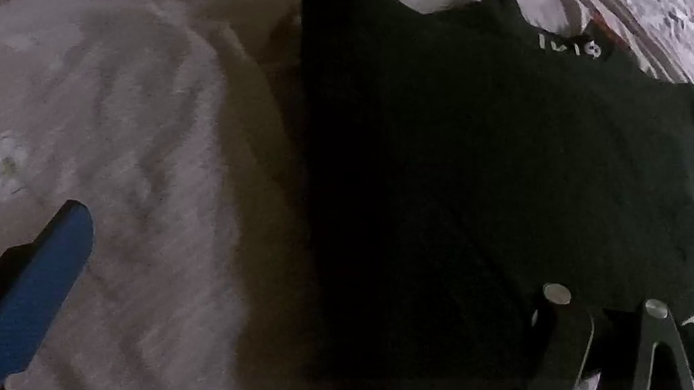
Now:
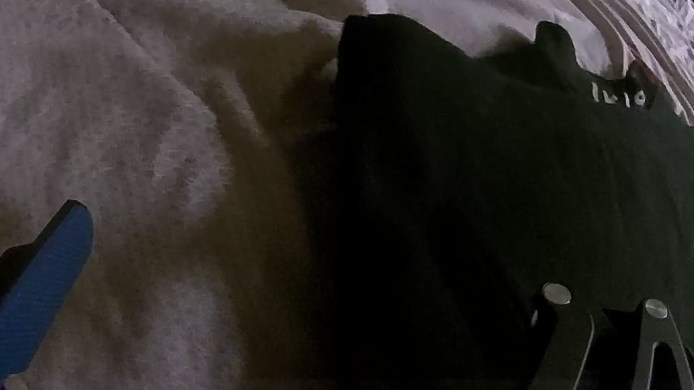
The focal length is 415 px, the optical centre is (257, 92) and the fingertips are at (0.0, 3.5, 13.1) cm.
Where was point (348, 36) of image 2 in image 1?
out of view
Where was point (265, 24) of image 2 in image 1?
out of view
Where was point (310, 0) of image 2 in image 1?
out of view
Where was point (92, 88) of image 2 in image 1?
[127, 38]
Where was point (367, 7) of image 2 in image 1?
out of view
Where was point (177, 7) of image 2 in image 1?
out of view
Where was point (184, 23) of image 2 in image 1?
out of view
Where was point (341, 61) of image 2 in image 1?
[303, 16]
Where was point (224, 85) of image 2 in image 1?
[222, 30]
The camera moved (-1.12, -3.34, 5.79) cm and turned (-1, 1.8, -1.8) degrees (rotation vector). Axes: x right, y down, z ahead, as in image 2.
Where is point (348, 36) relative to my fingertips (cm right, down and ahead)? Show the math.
In image 1: out of view, so can't triangulate
Estimated depth ≈ 14.0 cm
Right of the camera = (x - centre x) × depth / focal length = (348 - 257) × 14.0 / 415 = 3.1 cm
Down from the camera = (y - centre y) × depth / focal length = (36 - 92) × 14.0 / 415 = -1.9 cm
Offset = (right, down, depth) - fingertips = (3.1, -1.9, 14.0) - (0.0, 3.5, 13.1) = (3.1, -5.4, 0.9) cm
Between the fingers? no
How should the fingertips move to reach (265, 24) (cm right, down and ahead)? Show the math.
In image 1: out of view, so can't triangulate
Estimated depth ≈ 16.5 cm
Right of the camera = (x - centre x) × depth / focal length = (265 - 257) × 16.5 / 415 = 0.3 cm
Down from the camera = (y - centre y) × depth / focal length = (24 - 92) × 16.5 / 415 = -2.7 cm
Offset = (right, down, depth) - fingertips = (0.3, -2.7, 16.5) - (0.0, 3.5, 13.1) = (0.3, -6.2, 3.4) cm
Between the fingers? no
